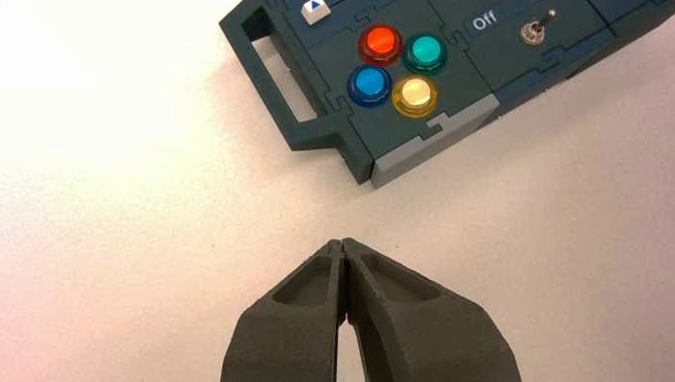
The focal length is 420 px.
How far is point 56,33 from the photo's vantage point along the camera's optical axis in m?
0.410

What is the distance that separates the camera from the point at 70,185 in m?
0.384

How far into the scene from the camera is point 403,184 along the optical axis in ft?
1.238

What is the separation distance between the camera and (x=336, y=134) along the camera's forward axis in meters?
0.302

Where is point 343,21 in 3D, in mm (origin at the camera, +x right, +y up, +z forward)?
(4, 128, 312)

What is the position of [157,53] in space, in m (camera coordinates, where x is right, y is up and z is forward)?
(-0.180, 0.138, 0.403)

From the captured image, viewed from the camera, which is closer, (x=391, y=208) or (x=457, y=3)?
(x=457, y=3)

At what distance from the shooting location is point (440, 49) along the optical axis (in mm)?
299

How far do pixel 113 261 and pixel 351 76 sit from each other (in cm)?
27.2

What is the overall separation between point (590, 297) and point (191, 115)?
0.390 m

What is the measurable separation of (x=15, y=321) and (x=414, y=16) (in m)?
0.437

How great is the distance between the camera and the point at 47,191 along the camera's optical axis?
1.257 feet

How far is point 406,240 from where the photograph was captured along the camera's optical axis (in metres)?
0.370

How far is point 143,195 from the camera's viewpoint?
14.98 inches

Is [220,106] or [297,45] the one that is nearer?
[297,45]

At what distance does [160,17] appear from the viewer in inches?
16.12

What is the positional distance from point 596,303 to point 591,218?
0.071 metres

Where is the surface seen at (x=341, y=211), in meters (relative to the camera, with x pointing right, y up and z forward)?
(0.003, -0.018, 0.375)

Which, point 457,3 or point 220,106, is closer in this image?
point 457,3

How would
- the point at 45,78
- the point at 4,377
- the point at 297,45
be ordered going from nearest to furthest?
the point at 297,45, the point at 4,377, the point at 45,78

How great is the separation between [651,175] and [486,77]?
0.194 meters

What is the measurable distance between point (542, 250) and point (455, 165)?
10.3 cm

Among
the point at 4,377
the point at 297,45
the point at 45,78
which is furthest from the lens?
the point at 45,78
